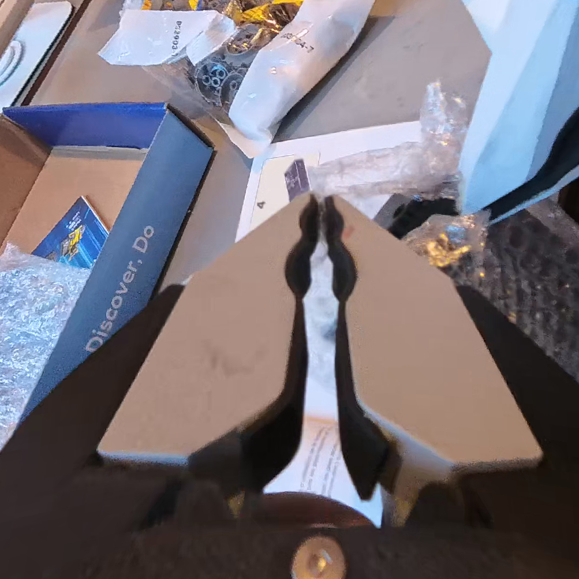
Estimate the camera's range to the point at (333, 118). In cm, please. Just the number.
32.7

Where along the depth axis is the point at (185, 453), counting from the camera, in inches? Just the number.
2.7

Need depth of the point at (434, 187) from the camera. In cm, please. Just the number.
14.2

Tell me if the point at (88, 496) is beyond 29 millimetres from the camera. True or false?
True

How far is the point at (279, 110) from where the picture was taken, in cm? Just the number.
32.7

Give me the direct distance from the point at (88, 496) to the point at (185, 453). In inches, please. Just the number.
0.5

